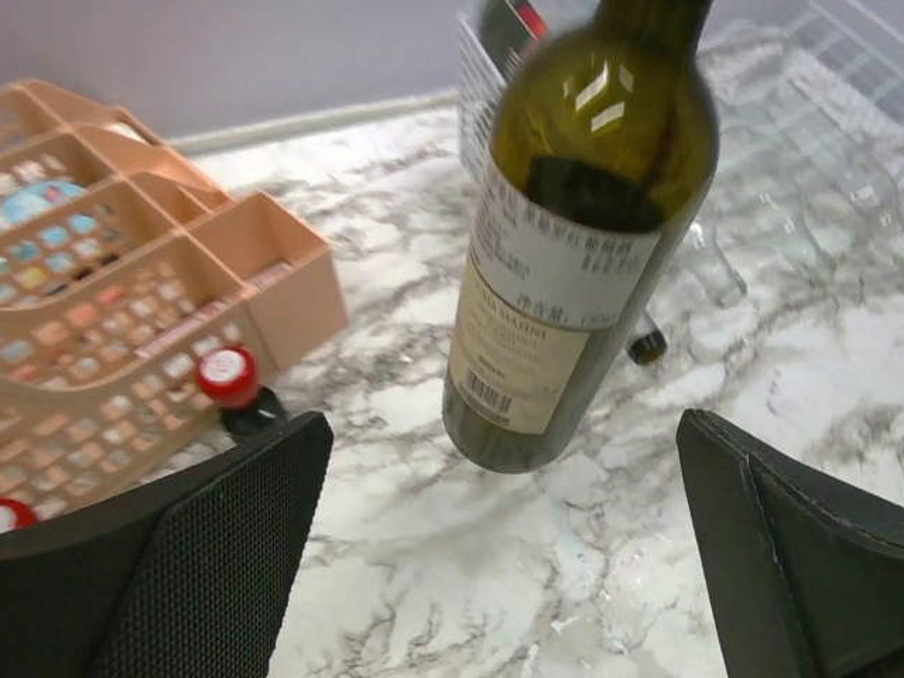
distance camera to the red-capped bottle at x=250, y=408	40.4cm.
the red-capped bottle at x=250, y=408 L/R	Left.
